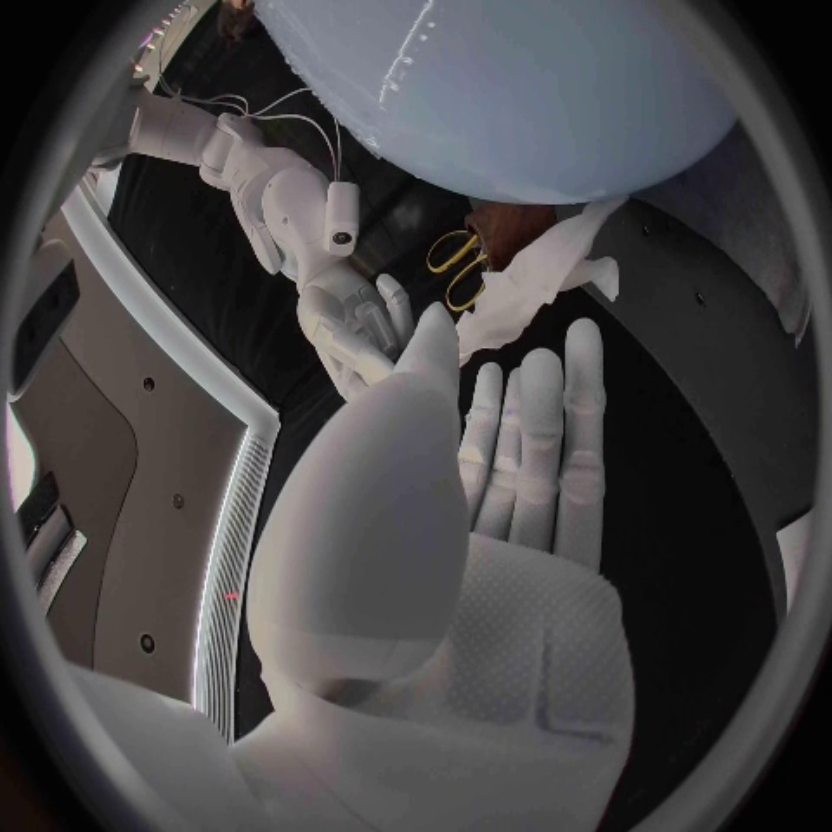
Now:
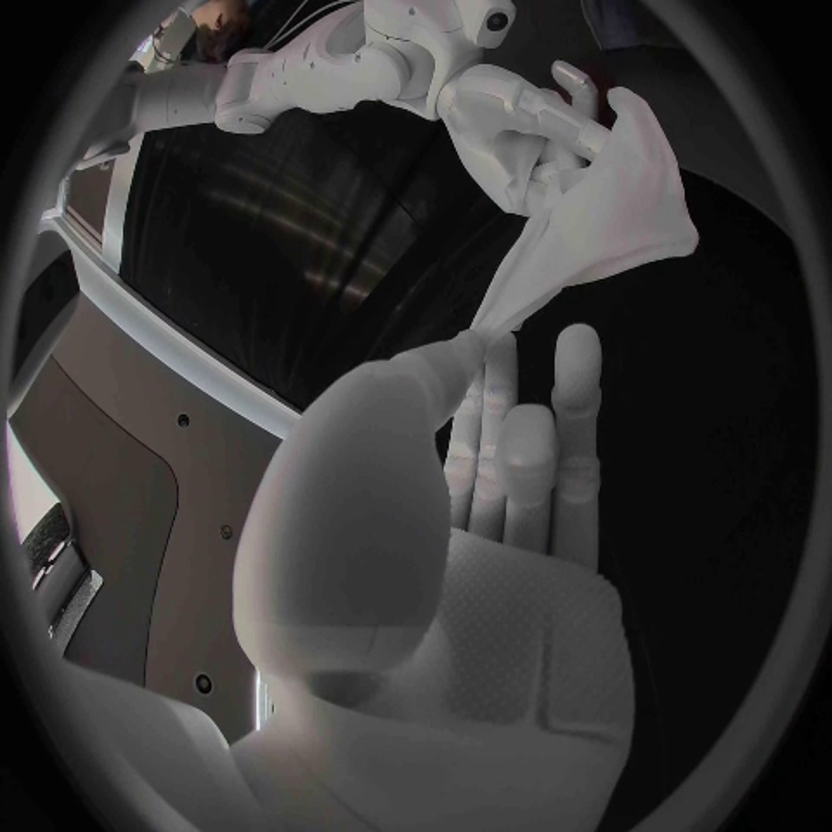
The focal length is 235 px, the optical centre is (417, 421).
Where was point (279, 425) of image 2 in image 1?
[241, 406]
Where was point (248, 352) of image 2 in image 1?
[218, 329]
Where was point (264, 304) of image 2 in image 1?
[239, 288]
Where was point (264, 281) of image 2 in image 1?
[242, 267]
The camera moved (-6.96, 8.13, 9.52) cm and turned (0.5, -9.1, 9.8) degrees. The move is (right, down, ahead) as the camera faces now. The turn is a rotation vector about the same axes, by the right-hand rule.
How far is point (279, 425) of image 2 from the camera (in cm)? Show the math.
In image 1: (241, 406)
Lens distortion: too large to triangulate
Estimated depth ≈ 128.3 cm
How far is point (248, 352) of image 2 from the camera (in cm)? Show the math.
In image 1: (218, 329)
Lens distortion: too large to triangulate
Estimated depth ≈ 109.1 cm
